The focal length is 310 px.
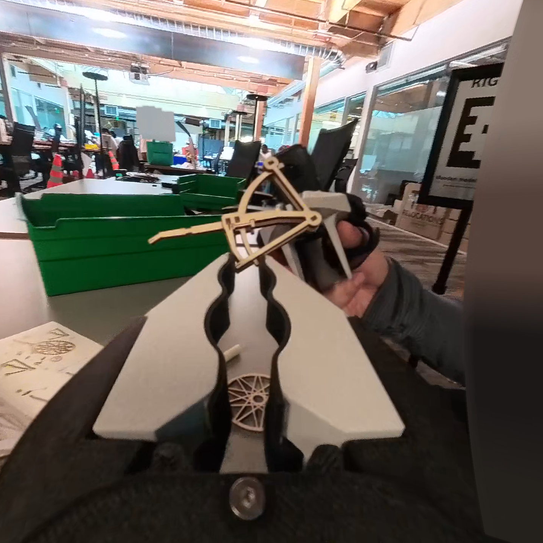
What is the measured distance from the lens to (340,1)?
461.2cm

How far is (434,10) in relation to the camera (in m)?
4.482

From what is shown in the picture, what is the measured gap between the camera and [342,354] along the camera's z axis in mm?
83

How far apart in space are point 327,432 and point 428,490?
1.9 centimetres

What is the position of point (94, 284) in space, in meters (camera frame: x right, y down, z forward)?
(-0.246, 0.020, 0.405)

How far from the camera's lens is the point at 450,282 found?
2792 mm

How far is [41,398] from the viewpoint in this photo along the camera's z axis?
0.223 meters

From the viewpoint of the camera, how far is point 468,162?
81.9 cm

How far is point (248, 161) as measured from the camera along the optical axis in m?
2.279

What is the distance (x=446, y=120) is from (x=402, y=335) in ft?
2.462

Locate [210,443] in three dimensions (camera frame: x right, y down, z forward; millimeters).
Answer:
(-44, 122, 206)

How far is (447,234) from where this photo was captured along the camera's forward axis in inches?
175.84

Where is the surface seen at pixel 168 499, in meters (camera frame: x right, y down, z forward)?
(-0.017, 0.037, 0.046)

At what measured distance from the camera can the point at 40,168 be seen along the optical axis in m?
4.292

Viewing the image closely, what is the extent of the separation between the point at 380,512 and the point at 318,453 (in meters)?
0.014
